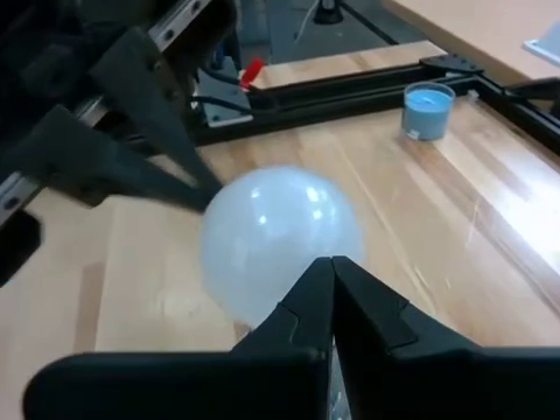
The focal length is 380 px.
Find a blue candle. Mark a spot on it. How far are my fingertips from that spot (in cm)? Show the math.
Where the fingertips would meet: at (341, 272), depth ~ 10.9 cm
Blue candle: at (429, 97), depth ~ 39.6 cm
Ahead = object depth - fingertip depth = 39.6 - 10.9 = 28.7 cm
Right of the fingertips ~ 12.1 cm
Down from the fingertips ~ -13.3 cm
Total distance = sqrt(ahead**2 + right**2 + down**2) = sqrt(28.7**2 + 12.1**2 + (-13.3)**2) = 33.9 cm
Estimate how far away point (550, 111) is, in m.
0.416
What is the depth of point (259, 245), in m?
0.123
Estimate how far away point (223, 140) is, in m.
0.420
